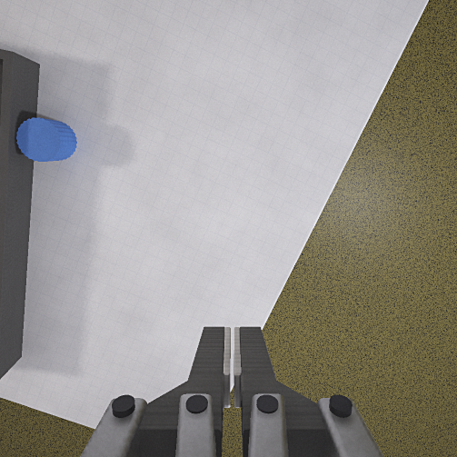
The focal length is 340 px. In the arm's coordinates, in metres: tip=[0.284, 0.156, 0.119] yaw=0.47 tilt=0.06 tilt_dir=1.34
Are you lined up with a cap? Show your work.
Cap: at (45, 140)
Where the gripper would land: (223, 214)
Offset right in the image: about -0.132 m
Offset up in the image: about 0.064 m
Image right, in the arm's axes = (cos(yaw), sin(yaw)) = (cos(0.47), sin(0.47)) = (0.892, 0.453)
Image up, in the arm's axes = (-sin(yaw), cos(yaw)) = (-0.453, 0.892)
Move = offset right * image right + offset up * image up = -0.132 * (0.892, 0.453) + 0.064 * (-0.453, 0.892) = (-0.147, -0.003) m
New position = tip + move = (0.284, 0.156) + (-0.147, -0.003) = (0.137, 0.153) m
Distance to move = sqrt((-0.147)^2 + (-0.003)^2) = 0.147 m
Lined up (within 0.02 m)? 0.147 >= 0.02, so no
